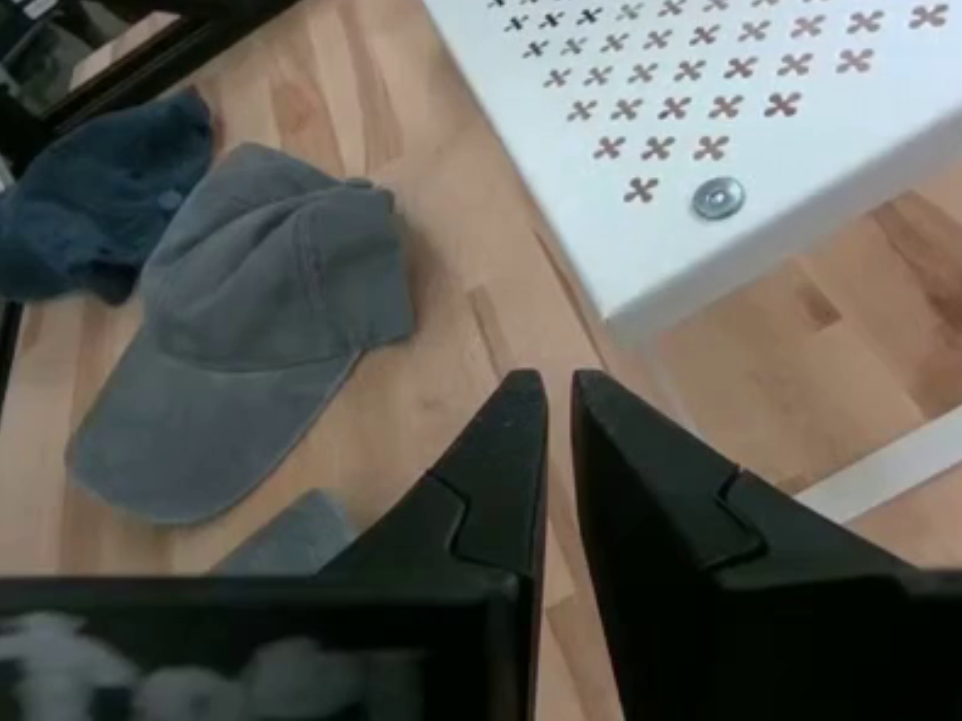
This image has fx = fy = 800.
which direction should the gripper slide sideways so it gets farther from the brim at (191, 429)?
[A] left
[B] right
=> B
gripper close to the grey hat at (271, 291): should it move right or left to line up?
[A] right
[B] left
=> B
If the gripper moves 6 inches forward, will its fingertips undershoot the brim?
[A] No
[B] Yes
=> B
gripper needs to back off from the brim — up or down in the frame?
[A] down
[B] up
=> B
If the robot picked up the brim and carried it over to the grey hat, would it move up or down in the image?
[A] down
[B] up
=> B
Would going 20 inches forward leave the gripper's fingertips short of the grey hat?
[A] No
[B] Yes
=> A
